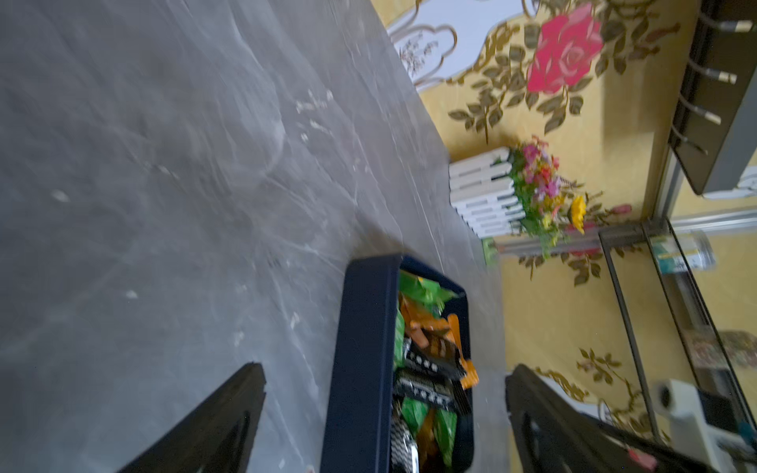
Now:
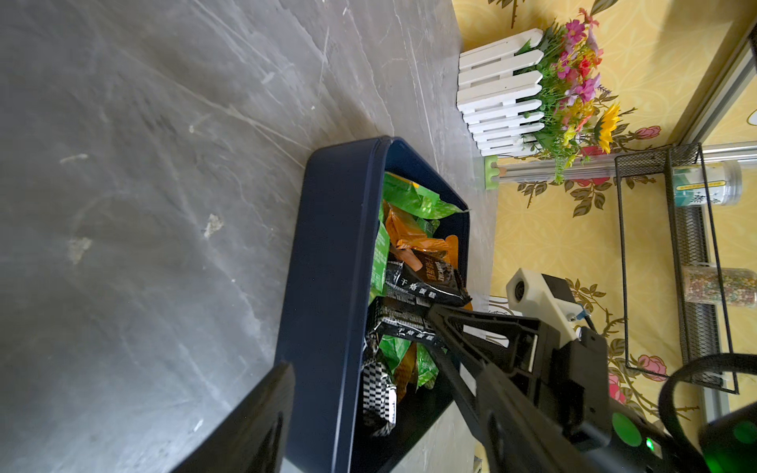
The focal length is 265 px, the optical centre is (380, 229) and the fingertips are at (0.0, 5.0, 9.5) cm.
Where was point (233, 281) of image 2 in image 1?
[304, 357]
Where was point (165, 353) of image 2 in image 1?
[268, 406]
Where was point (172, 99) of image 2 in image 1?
[280, 248]
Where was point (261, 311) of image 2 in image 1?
[319, 379]
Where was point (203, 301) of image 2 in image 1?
[288, 371]
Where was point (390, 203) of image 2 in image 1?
[403, 293]
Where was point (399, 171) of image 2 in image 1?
[408, 268]
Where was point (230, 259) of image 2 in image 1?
[303, 341]
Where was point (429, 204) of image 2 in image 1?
[431, 293]
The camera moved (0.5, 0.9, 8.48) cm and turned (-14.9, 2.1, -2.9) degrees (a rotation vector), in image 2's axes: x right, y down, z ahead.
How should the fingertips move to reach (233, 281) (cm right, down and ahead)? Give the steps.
Match in image 1: (304, 357)
Lens distortion: small
With the camera's turn undone = (304, 357) rotated by (14.9, -2.1, 2.9) degrees = (296, 277)
Shift in x = 296 - 233 = 63 px
Pixels from centre = 296 - 380 = -84 px
Depth = (focal length * move right - pixels from centre * move ahead) / shift = (265 * 0.5 - (-84) * 8.48) / 63 = (132.5 - (-712.32)) / 63 = 844.82 / 63 = 13.4 cm
Right of the camera = (x - centre x) * depth / focal length = (233 - 380) * 13.4 / 265 = -7.4 cm
Down from the camera = (y - centre y) * depth / focal length = (281 - 229) * 13.4 / 265 = 2.6 cm
From the fingertips = (right, down, depth) - fingertips = (-7.4, 2.6, 13.4) - (0.0, 5.0, 9.5) = (-7.4, -2.4, 3.9) cm
Between the fingers? no
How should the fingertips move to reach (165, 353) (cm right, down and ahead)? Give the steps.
Match in image 1: (268, 406)
Lens distortion: small
With the camera's turn undone = (268, 406) rotated by (14.9, -2.1, 2.9) degrees = (264, 316)
Shift in x = 264 - 165 = 99 px
Pixels from centre = 264 - 380 = -116 px
Depth = (focal length * move right - pixels from centre * move ahead) / shift = (265 * 0.5 - (-116) * 8.48) / 99 = (132.5 - (-983.68)) / 99 = 1116.18 / 99 = 11.3 cm
Right of the camera ≈ -9.2 cm
Down from the camera ≈ 5.0 cm
From the fingertips = (right, down, depth) - fingertips = (-9.2, 5.0, 11.3) - (0.0, 5.0, 9.5) = (-9.2, 0.0, 1.8) cm
Between the fingers? no
